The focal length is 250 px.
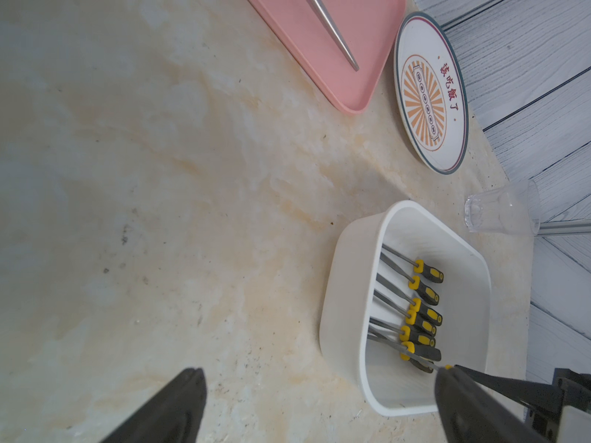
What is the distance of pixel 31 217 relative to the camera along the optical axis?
13.0 centimetres

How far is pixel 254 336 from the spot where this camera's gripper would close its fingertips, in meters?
0.109

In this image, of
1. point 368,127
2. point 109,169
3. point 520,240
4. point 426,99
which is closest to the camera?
point 109,169

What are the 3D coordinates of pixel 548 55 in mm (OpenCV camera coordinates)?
(399, -245, 374)

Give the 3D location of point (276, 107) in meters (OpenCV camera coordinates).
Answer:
(-0.016, -0.090, 0.214)

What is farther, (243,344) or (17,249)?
(243,344)

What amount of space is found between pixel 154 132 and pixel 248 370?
0.168 m

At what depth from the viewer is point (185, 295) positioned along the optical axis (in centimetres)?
16.6

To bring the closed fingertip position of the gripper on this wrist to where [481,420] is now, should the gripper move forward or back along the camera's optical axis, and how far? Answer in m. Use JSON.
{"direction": "back", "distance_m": 0.033}

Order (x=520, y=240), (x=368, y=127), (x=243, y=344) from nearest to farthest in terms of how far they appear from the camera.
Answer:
(x=243, y=344) < (x=368, y=127) < (x=520, y=240)

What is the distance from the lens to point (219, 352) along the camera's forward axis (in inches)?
6.93

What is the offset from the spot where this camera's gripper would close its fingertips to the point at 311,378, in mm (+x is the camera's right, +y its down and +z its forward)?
(9, 79, 126)

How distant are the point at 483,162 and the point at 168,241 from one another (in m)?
0.583

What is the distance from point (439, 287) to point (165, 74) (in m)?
0.380

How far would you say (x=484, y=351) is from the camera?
0.285 metres

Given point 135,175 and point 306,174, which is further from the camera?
point 306,174

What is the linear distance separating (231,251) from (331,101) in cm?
16.5

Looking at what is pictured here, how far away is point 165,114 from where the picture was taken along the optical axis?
0.167 meters

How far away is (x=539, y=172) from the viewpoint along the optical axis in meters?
0.562

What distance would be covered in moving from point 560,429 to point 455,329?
0.485ft

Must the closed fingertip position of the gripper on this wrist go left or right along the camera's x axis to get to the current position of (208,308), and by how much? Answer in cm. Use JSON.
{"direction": "left", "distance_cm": 6.6}

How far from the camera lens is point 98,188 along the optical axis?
0.145m

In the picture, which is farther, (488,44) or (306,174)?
(488,44)

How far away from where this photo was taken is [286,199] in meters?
0.216

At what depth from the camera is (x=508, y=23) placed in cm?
35.2

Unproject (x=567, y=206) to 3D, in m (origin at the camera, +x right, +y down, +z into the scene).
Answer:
(0.739, -0.038, 0.631)

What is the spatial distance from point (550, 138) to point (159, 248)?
715 millimetres
